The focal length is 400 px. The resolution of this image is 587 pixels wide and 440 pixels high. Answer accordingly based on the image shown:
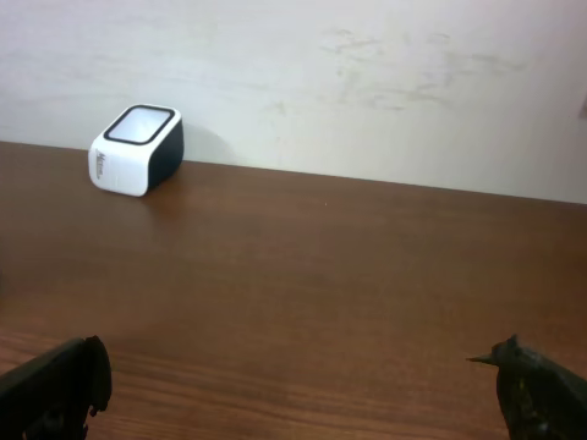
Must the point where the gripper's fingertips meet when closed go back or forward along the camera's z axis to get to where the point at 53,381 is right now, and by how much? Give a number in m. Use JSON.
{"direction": "back", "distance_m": 0.017}

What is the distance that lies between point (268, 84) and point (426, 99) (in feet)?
0.734

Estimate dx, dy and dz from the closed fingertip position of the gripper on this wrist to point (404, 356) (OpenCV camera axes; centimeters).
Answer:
(8.9, 7.5, 22.3)

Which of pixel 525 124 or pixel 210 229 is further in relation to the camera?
pixel 525 124

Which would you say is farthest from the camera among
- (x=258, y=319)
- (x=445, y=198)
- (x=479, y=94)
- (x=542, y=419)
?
(x=445, y=198)

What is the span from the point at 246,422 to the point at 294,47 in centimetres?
46.5

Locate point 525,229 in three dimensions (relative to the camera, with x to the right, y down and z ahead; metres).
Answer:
(0.306, 0.012, 0.522)

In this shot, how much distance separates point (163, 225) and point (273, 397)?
0.862 ft

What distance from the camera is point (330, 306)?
0.365 metres

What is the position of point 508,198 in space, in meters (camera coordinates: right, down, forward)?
(0.327, -0.033, 0.602)

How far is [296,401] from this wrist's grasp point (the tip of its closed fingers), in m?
0.203

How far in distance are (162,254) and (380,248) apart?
0.790 ft

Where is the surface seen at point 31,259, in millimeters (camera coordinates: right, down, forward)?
(-261, 40, 392)

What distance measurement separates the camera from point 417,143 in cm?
58.6

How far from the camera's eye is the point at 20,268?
1.245 ft

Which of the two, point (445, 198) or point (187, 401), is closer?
point (187, 401)

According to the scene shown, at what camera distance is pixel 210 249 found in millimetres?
428

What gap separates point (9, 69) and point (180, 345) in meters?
0.558

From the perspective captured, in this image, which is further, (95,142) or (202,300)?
(95,142)

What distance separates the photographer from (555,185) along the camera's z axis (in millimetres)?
592

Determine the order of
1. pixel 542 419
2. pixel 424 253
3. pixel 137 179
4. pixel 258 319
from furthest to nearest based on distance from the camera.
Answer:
pixel 137 179
pixel 424 253
pixel 258 319
pixel 542 419

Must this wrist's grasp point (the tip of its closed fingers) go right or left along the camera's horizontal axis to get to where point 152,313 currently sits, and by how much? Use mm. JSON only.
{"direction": "left", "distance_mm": 121}

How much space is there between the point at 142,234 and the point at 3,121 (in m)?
0.403

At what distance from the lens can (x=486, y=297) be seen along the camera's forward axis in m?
0.393

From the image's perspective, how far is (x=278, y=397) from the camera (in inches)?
10.92

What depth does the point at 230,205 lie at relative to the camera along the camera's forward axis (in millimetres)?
517

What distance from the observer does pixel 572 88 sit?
0.524 metres
